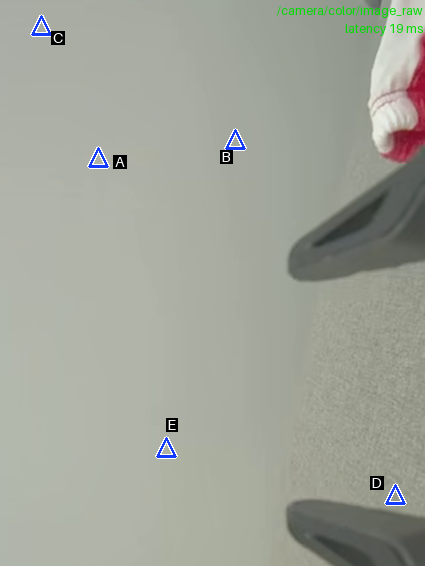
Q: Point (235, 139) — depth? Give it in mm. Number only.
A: 677
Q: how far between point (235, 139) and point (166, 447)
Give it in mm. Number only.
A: 367
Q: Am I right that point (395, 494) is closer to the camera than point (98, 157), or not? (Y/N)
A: Y.
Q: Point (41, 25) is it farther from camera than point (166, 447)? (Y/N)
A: N.
